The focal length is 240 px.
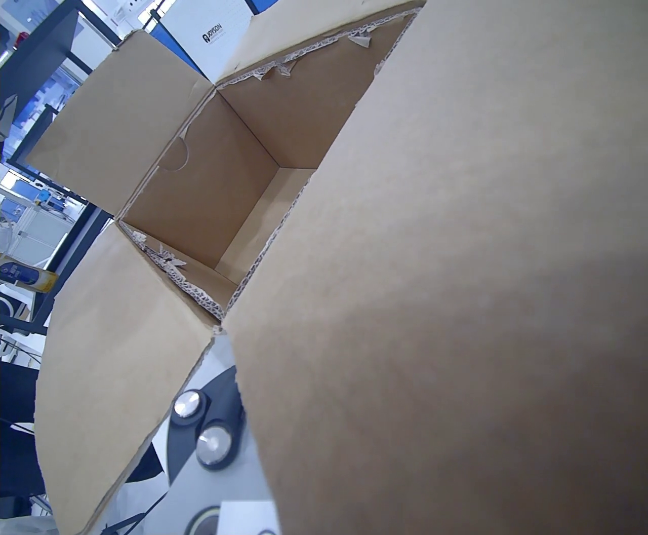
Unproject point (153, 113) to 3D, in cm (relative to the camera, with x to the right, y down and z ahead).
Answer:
(-21.5, -20.8, 31.0)

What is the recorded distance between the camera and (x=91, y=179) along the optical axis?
0.292 metres

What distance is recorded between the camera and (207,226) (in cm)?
38.9

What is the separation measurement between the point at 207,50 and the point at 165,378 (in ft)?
11.077

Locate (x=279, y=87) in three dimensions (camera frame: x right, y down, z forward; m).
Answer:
(-0.041, -0.207, 0.270)

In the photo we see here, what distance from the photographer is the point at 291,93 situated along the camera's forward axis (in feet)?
0.879

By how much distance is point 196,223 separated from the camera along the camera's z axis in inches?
14.76

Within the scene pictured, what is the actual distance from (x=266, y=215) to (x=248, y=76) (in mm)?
190

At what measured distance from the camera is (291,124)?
0.318m

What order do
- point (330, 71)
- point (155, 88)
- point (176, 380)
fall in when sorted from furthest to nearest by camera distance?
point (155, 88) > point (330, 71) > point (176, 380)

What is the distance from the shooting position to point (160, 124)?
31.6 centimetres

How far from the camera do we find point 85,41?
7.002 ft

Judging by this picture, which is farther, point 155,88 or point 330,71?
point 155,88

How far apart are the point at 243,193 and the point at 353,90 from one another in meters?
0.252

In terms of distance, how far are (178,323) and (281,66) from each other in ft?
0.877

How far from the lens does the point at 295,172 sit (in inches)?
16.23

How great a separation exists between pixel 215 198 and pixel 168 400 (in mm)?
338

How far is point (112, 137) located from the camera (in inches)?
11.59

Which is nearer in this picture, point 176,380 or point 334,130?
point 176,380

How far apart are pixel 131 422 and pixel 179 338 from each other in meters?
0.043

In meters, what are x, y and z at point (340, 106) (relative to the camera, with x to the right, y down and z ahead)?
(0.026, -0.171, 0.250)

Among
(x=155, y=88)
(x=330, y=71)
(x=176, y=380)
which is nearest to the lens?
(x=176, y=380)

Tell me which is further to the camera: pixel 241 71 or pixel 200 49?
pixel 200 49
